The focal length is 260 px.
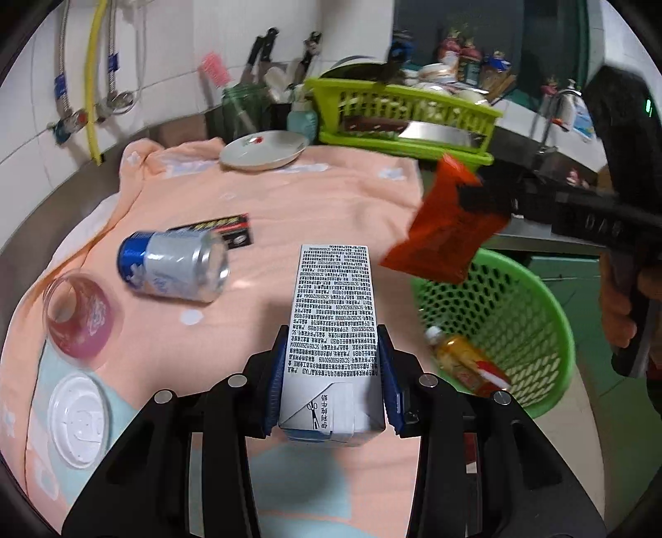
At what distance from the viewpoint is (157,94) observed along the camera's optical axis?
39.0cm

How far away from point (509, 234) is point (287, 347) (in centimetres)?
41.2

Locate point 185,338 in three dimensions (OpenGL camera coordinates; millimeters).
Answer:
(-130, -63, -193)

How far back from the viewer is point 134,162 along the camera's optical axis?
0.380 metres

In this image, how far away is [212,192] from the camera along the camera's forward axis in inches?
14.86

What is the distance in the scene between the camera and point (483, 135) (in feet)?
1.403

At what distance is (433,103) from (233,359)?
1.713ft

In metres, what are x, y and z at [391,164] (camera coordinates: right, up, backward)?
(0.106, 0.188, -0.434)

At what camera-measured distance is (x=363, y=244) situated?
0.957 feet

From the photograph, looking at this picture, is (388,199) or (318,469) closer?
(318,469)

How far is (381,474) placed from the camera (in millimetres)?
126

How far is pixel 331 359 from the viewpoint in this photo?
0.324 ft

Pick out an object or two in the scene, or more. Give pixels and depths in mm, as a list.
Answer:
- green basket (534,298): 319 mm
- carton (333,327): 110 mm
- orange wrapper (445,232): 164 mm

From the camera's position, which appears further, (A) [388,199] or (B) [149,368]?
(A) [388,199]

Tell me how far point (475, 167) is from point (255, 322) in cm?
55.9

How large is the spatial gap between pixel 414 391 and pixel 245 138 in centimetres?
60.0

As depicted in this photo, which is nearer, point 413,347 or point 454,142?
point 413,347

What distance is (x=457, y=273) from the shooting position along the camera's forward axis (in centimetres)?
18.2
